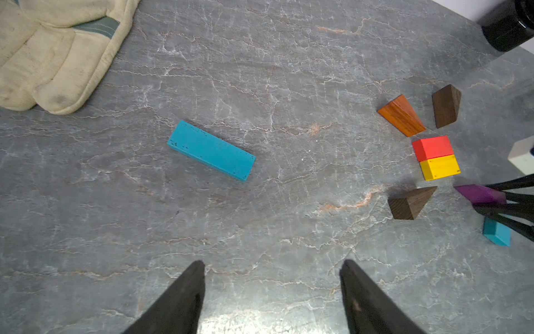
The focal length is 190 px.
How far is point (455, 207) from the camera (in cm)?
29.1
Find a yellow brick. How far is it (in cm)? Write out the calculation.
Position in the image: (440, 167)
Opposite edges: (422, 171), (457, 163)
Size in the image = √((457 - 422)² + (171 - 163)²) = 36 px
Real size ≈ 5.8 cm
Distance from the camera = focal length · real size / size in the image = 190 · 5.8 / 36 = 30.6 cm
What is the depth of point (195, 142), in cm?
20.2
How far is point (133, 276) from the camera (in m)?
0.17
